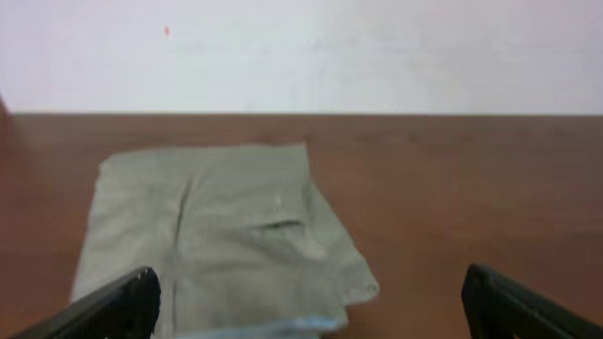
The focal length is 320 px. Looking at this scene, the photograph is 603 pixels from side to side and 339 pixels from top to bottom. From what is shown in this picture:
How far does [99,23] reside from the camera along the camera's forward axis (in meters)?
0.563

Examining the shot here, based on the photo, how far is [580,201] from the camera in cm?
48.7

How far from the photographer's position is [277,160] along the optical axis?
17.32 inches

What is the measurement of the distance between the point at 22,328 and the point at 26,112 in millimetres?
528

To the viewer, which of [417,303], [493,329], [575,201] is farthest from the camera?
[575,201]

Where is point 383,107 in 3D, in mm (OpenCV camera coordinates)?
(178, -135, 691)

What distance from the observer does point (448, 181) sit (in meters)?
0.517

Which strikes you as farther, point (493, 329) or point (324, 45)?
point (324, 45)

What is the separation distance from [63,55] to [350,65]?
543mm

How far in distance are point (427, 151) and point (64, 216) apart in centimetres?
58.4

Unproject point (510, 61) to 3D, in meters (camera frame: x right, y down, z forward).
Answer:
(0.427, -0.221, 0.641)

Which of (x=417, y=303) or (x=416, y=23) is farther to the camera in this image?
(x=416, y=23)

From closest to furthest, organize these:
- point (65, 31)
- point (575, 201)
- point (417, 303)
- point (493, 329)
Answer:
1. point (493, 329)
2. point (417, 303)
3. point (575, 201)
4. point (65, 31)

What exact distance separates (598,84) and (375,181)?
0.592 m

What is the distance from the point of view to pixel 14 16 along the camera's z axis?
55.1 cm

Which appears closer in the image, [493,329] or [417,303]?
[493,329]

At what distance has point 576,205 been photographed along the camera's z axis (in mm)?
478

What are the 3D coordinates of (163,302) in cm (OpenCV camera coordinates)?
(-11.9, 11.4, 27.5)

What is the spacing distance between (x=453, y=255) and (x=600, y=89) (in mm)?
622

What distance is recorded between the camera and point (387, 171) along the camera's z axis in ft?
1.752

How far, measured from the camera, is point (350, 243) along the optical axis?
15.95 inches

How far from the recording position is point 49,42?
1.899 ft

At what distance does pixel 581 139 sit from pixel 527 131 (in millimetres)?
101
